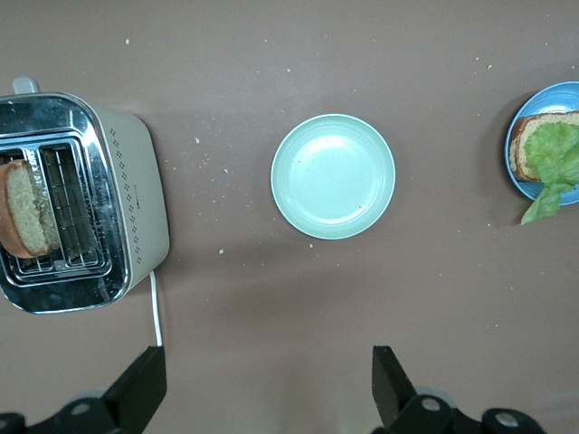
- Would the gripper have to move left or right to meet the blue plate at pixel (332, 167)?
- right
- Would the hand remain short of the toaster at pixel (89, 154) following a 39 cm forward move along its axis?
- no
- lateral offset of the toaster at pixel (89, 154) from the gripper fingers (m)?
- left 0.211 m
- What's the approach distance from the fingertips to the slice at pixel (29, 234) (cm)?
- 20.4 cm
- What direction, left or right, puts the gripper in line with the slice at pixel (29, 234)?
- left
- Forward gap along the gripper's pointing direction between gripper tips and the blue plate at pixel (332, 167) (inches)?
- 16.4 in
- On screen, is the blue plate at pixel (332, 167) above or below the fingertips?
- above
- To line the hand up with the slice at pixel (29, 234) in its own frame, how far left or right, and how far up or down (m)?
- left 0.267 m, up 0.030 m
